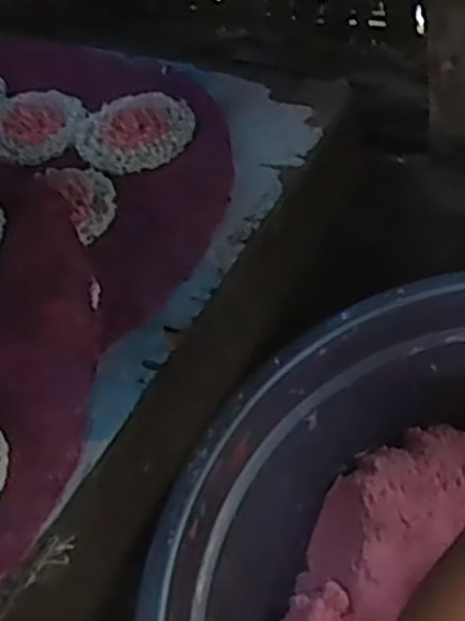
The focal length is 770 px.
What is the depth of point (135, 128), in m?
0.524
